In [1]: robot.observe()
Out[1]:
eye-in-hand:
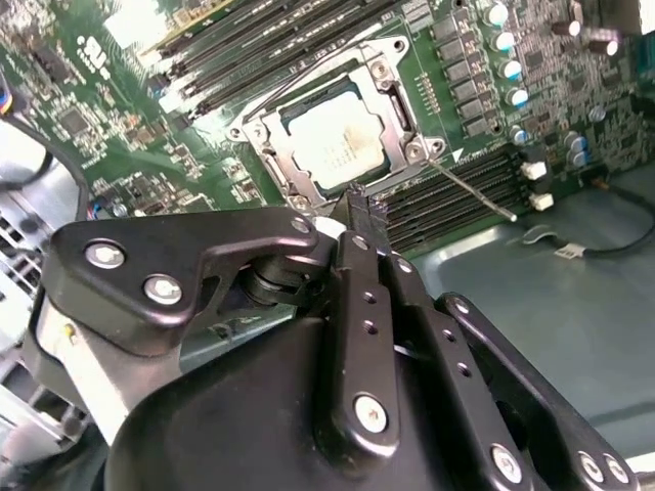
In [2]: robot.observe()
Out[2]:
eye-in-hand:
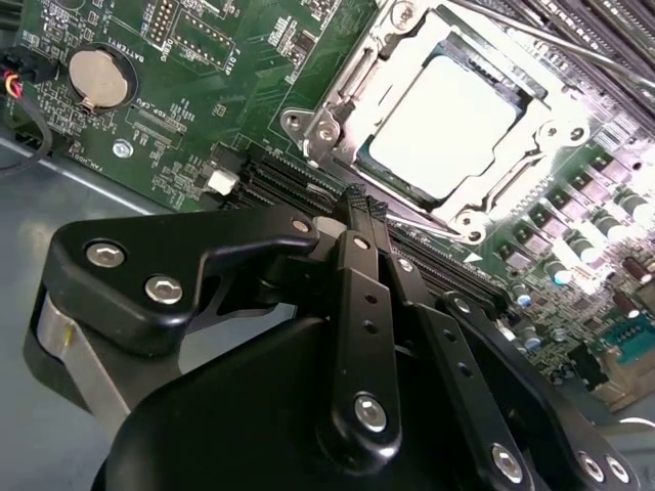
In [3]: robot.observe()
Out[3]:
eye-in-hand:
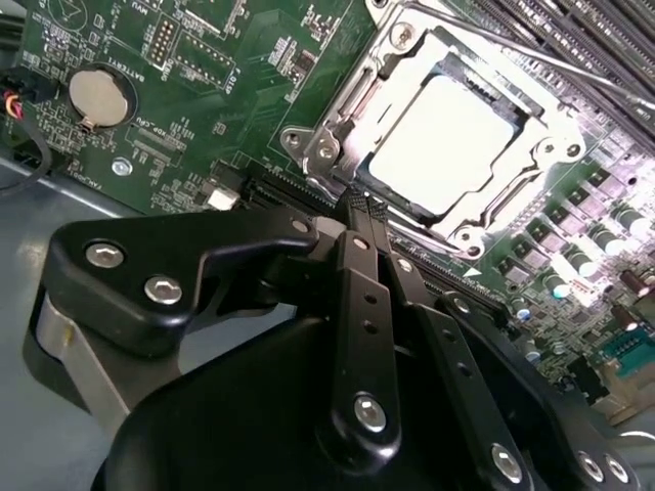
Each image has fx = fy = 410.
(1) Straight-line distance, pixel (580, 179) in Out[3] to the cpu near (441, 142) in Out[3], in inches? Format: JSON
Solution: {"answer_in": 2.5}
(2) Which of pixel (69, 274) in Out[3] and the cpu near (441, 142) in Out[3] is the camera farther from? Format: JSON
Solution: {"answer": "cpu near (441, 142) in Out[3]"}
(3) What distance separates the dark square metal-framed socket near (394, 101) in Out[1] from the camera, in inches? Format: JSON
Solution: {"answer_in": 8.1}
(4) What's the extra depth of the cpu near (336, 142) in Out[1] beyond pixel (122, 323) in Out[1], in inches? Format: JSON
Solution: {"answer_in": 5.7}
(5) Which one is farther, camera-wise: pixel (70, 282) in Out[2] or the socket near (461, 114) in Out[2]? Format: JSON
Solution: {"answer": "socket near (461, 114) in Out[2]"}
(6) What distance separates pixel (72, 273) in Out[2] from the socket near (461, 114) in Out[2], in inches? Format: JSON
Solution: {"answer_in": 5.1}
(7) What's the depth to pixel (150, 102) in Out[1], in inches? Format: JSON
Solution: {"answer_in": 8.3}
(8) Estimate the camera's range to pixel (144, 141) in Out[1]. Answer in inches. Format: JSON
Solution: {"answer_in": 8.6}
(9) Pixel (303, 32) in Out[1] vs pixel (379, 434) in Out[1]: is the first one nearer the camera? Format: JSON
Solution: {"answer": false}
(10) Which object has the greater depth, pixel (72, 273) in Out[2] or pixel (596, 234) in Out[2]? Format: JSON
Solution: {"answer": "pixel (596, 234) in Out[2]"}
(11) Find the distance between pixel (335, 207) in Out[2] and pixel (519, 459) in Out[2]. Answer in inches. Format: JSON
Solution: {"answer_in": 4.3}
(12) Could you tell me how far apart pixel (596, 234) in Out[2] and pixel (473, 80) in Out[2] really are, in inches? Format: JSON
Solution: {"answer_in": 3.8}
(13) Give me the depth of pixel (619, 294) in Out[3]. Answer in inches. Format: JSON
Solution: {"answer_in": 7.7}
